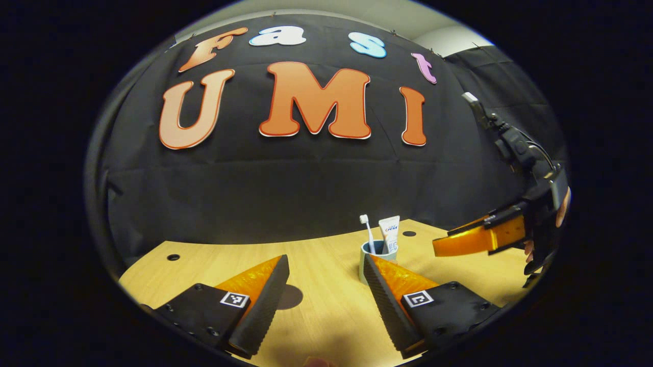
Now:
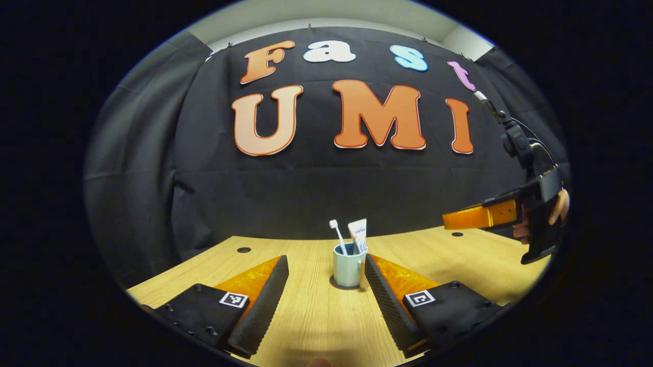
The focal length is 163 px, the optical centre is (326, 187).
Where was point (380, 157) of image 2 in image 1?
[315, 148]
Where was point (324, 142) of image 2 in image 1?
[250, 132]
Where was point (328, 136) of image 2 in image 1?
[255, 124]
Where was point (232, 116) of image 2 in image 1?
[161, 107]
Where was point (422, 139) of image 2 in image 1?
[366, 128]
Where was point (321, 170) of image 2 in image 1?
[243, 164]
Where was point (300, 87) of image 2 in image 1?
[232, 71]
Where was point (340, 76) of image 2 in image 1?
[281, 59]
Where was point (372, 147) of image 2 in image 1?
[305, 135]
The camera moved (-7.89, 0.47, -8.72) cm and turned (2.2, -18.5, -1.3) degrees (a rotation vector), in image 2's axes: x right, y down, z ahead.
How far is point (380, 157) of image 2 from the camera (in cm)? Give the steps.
In image 1: (315, 148)
Lens distortion: too large to triangulate
Estimated depth ≈ 59.8 cm
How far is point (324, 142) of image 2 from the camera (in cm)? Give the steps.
In image 1: (250, 132)
Lens distortion: too large to triangulate
Estimated depth ≈ 59.2 cm
